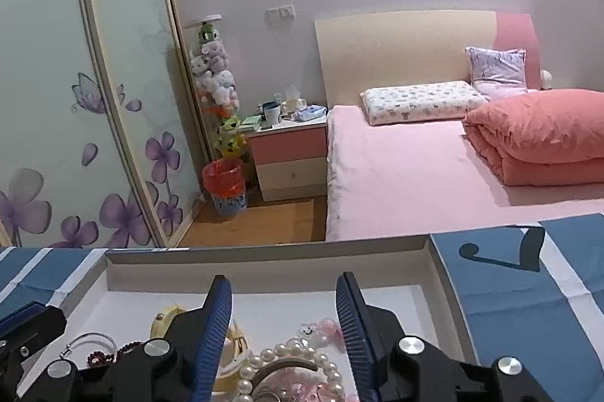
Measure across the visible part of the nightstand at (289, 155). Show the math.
Physical size ~ 46.4 cm
Endpoints: (286, 120), (294, 197)
Size in pixels = sqrt((294 - 286)**2 + (197 - 120)**2) = 77 px
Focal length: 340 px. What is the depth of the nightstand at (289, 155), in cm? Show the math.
Depth = focal length * physical size / size in pixels = 340 * 46.4 / 77 = 204.9 cm
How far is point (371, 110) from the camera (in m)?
1.631
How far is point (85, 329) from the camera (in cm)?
26.8
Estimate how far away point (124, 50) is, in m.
1.442
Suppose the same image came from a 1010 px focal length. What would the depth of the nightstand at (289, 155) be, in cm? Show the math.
Depth = focal length * physical size / size in pixels = 1010 * 46.4 / 77 = 608.6 cm
